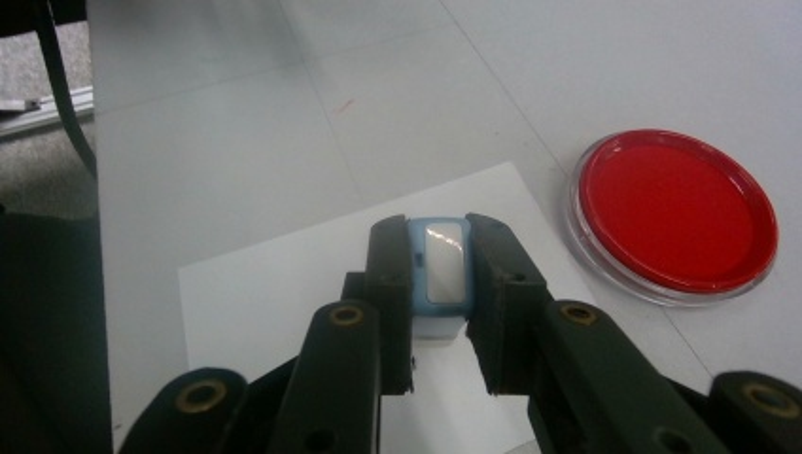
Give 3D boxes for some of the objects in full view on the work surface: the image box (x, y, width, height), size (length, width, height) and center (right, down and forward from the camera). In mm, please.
- red round container: [567, 131, 212, 174], [76, 75, 15], [108, -4, 169] mm

